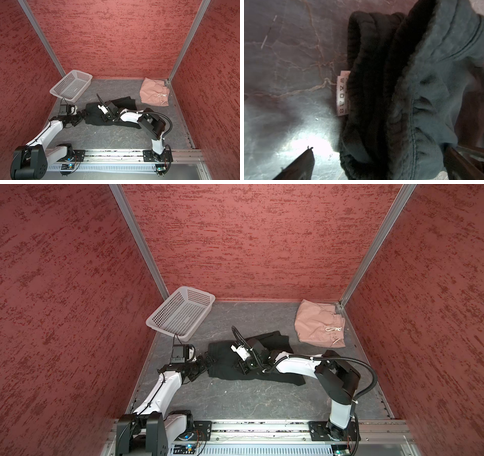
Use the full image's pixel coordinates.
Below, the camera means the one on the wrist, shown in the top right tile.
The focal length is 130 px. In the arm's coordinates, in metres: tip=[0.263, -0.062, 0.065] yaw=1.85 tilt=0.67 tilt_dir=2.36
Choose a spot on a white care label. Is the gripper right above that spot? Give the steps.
White care label: at (342, 93)
Going straight down, the gripper lands at: (357, 135)
Error right in the image ≈ -0.003 m
Error up in the image ≈ 0.031 m
Image right, in the arm's axes = (cos(yaw), sin(yaw)) = (cos(1.85), sin(1.85)) = (-0.276, 0.961)
Image up, in the arm's axes = (-sin(yaw), cos(yaw)) = (-0.961, -0.276)
Move = error right × image right + error up × image up = -0.003 × (-0.276, 0.961) + 0.031 × (-0.961, -0.276) = (-0.029, -0.011) m
New position = tip + move = (0.263, -0.062) + (-0.029, -0.011) = (0.234, -0.073) m
Length of the move = √((-0.029)² + (-0.011)²) = 0.031 m
Lined up (within 0.02 m)? 0.031 ≥ 0.02, so no
